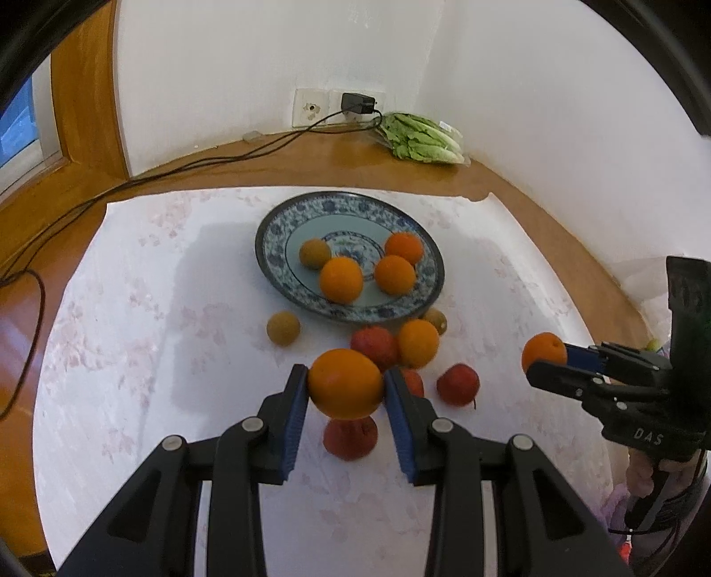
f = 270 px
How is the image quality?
The scene is fairly bright and mostly clear, with soft shadows and slightly grainy detail.
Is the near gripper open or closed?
It is partly open, with its jaws on either side of an orange fruit.
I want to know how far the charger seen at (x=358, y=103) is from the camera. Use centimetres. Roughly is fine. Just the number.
45
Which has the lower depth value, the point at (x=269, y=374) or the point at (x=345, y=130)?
point at (x=269, y=374)
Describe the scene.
A table with a pale, faintly patterned cover holds a blue patterned plate with round fruit on it, and more orange, red and tan fruit lies nearby. Black gripper jaws reach in from the bottom, and another black gripper holds an orange fruit at the right. Behind the cover are a leafy green vegetable, a wall outlet and black cables.
